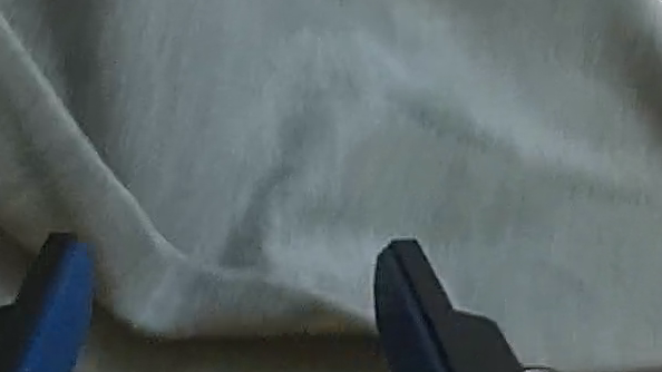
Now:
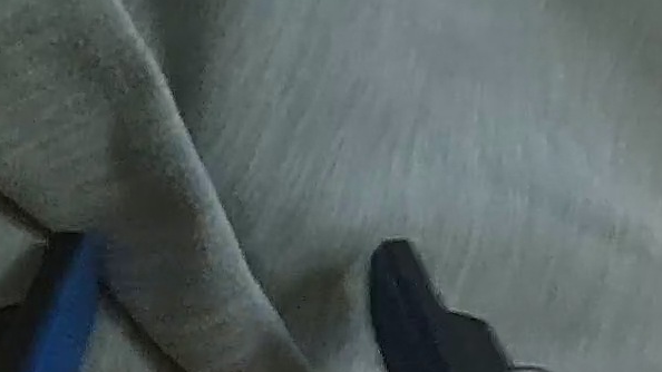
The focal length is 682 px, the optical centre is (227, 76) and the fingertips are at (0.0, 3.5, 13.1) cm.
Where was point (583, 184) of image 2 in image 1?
[449, 101]
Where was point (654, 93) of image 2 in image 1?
[506, 13]
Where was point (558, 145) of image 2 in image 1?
[417, 71]
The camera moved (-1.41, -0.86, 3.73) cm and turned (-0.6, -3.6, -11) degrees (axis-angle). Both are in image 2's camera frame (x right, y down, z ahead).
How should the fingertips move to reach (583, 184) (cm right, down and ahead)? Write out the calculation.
Same point in image 1: (449, 101)
Lens distortion: too large to triangulate
Depth ≈ 15.9 cm
Right of the camera ≈ 9.3 cm
Down from the camera ≈ 2.8 cm
From the fingertips = (right, down, depth) − fingertips = (9.3, 2.8, 15.9) − (0.0, 3.5, 13.1) = (9.3, -0.7, 2.8) cm
Between the fingers? no
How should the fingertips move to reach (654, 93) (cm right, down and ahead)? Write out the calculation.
Same point in image 1: (506, 13)
Lens distortion: too large to triangulate
Depth ≈ 17.6 cm
Right of the camera ≈ 12.9 cm
Down from the camera ≈ 0.5 cm
From the fingertips = (right, down, depth) − fingertips = (12.9, 0.5, 17.6) − (0.0, 3.5, 13.1) = (12.9, -3.0, 4.5) cm
Between the fingers? no
